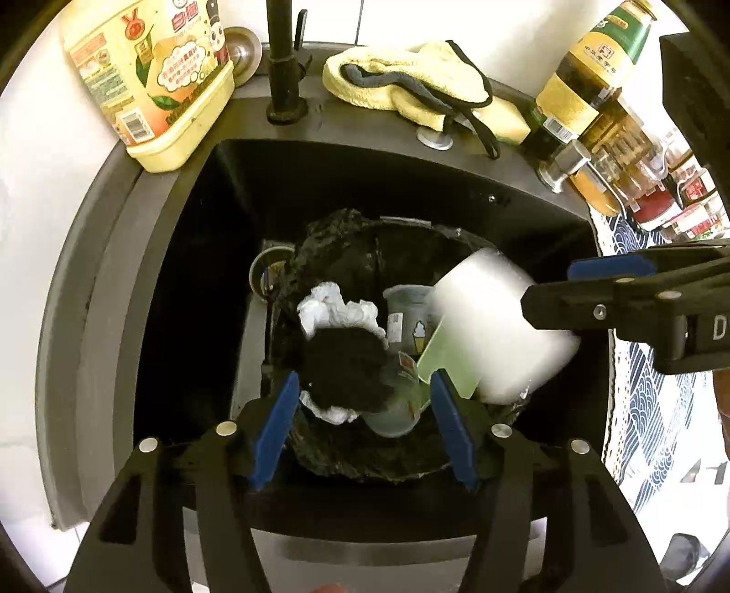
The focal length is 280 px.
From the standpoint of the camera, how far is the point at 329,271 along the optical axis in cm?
29.3

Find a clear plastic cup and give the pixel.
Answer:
(404, 310)

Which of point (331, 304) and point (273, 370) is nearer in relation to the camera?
point (273, 370)

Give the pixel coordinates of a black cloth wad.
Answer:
[347,367]

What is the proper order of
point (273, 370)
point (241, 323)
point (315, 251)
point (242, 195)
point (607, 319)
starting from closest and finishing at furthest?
point (607, 319), point (273, 370), point (315, 251), point (242, 195), point (241, 323)

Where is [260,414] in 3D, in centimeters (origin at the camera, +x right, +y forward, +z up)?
(-3.5, 8.5, -3.7)

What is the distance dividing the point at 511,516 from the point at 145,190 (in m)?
0.31

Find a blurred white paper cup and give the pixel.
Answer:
[497,329]

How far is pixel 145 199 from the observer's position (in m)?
0.18

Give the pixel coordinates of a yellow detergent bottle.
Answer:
[151, 78]

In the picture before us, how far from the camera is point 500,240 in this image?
307mm

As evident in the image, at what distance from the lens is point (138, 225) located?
172mm

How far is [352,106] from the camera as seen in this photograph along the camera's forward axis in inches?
9.01

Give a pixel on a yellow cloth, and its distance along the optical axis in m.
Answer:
(411, 87), 0.201 m

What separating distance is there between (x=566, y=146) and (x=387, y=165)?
18.7 cm

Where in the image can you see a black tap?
(283,59)

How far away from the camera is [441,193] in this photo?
25.3cm

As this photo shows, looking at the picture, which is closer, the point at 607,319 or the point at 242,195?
the point at 607,319

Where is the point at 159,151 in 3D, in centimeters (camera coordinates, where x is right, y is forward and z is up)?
(-16.6, 15.5, 12.3)

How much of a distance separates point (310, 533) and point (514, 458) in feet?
0.52

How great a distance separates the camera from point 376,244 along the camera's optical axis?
11.38 inches

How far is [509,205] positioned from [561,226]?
79 mm

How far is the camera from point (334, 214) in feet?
0.83
